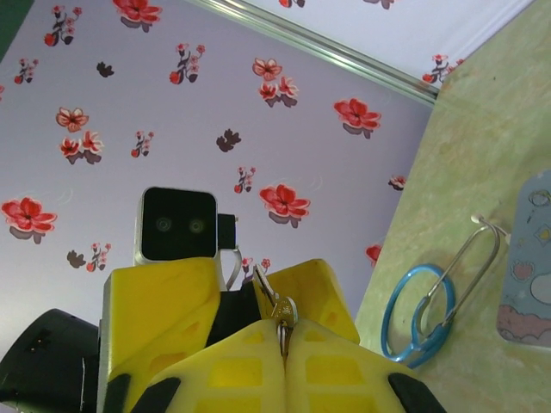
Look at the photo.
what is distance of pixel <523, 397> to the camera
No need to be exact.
0.27 m
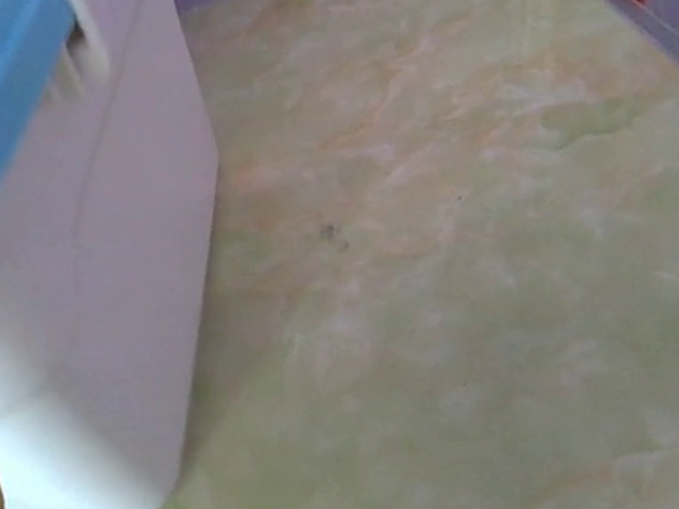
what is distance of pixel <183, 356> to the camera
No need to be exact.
0.25 m
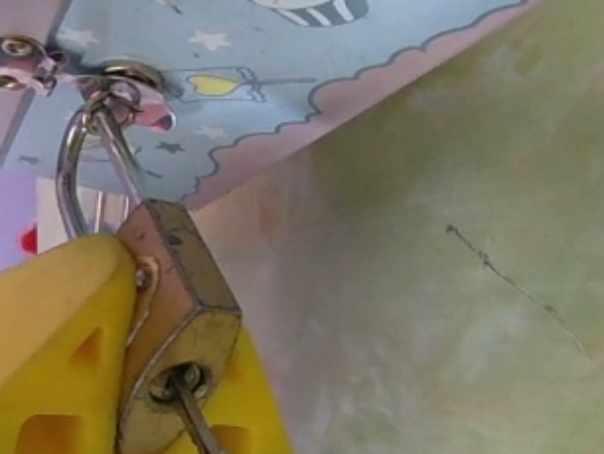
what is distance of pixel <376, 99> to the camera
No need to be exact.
0.15 m
